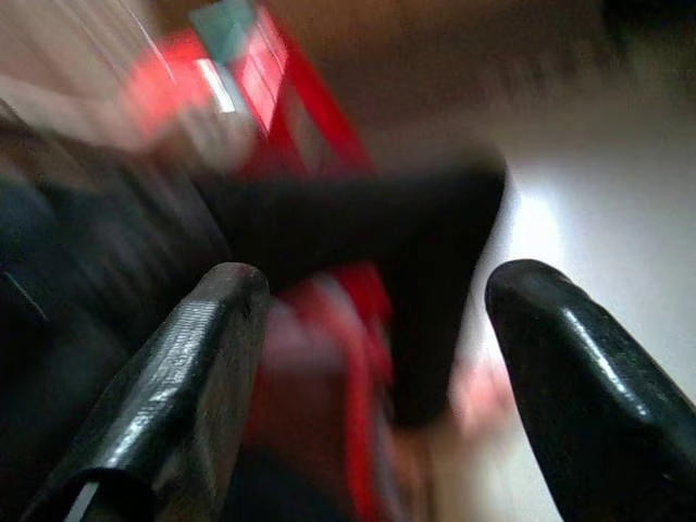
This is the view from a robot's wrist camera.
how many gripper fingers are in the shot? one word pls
Two
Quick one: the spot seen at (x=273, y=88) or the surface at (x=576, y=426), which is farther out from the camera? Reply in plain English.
My answer is the spot seen at (x=273, y=88).
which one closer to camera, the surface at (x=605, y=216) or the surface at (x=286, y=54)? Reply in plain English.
The surface at (x=286, y=54) sits closer.
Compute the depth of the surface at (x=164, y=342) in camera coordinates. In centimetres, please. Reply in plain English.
Close to 6.6 centimetres.
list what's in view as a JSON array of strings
["gripper fingers", "blurry red object", "blurry dark shape", "pale shiny surface"]
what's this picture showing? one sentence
A motion-blurred wrist-cam view with shiny black gripper fingers in front, a dark shape and something red behind them, and a pale surface with a bright reflection on the right.
